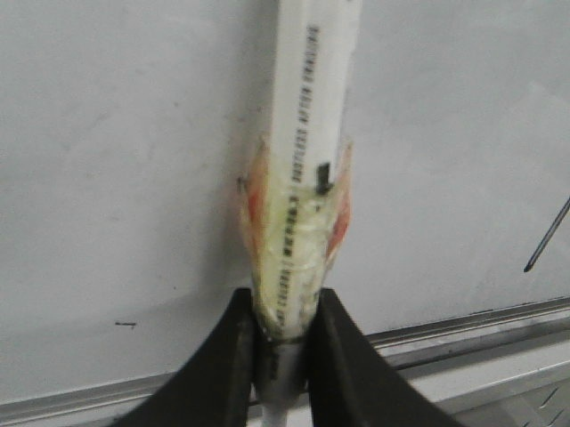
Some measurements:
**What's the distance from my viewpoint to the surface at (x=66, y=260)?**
10.5 cm

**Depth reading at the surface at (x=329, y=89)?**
8.3 cm

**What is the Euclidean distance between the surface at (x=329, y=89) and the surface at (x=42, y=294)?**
8.5 cm

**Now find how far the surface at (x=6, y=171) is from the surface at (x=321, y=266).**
6.8 cm

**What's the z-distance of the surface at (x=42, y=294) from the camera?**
10.8 cm

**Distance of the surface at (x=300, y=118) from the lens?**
8.4 cm

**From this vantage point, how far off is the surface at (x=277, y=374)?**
10.2 cm

